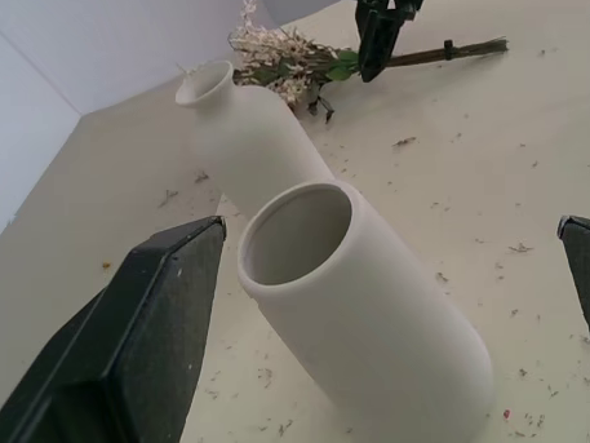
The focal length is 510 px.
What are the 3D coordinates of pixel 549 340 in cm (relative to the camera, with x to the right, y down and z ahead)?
(13.1, 6.1, 25.1)

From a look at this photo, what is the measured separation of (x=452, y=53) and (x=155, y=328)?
44.0 cm

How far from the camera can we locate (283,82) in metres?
0.509

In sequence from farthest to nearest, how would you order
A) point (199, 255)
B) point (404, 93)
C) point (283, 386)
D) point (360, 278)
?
point (404, 93) → point (283, 386) → point (360, 278) → point (199, 255)

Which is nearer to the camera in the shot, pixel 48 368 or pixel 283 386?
pixel 48 368

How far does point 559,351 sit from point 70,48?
3.130 ft

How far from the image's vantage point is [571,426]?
0.729 feet

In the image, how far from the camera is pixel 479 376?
241 mm

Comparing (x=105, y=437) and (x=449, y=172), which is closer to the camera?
(x=105, y=437)

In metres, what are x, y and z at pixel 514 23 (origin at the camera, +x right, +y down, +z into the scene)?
(0.205, -0.185, 0.448)

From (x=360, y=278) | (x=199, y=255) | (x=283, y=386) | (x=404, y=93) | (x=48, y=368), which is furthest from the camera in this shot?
(x=404, y=93)

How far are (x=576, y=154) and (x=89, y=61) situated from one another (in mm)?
899

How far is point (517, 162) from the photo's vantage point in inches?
13.31

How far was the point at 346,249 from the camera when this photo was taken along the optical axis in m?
0.174

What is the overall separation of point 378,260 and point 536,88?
0.274 m

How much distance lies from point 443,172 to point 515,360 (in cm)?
15.9

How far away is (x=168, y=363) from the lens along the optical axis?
0.077 metres

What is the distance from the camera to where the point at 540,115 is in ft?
1.166

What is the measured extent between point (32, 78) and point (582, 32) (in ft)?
2.673

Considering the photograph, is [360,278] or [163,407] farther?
[360,278]

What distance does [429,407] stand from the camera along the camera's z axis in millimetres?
220

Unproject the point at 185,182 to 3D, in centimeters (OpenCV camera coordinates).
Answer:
(-11.8, -4.2, 56.4)

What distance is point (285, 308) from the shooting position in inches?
7.19
